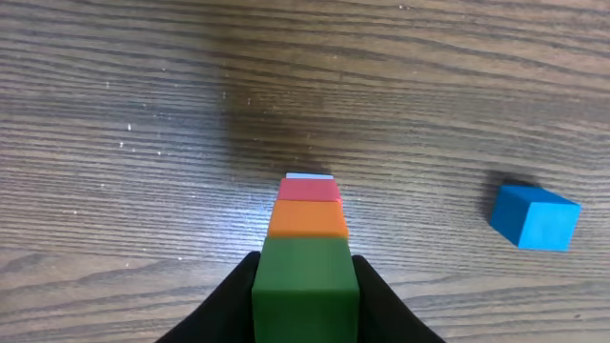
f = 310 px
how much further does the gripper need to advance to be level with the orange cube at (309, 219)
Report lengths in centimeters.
About 1.2 cm
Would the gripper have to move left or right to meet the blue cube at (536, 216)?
Right
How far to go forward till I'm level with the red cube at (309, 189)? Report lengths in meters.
About 0.039 m
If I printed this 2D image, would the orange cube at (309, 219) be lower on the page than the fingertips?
No
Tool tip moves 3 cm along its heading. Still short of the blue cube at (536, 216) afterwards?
Yes
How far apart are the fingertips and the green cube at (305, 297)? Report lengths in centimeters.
About 2.7 cm
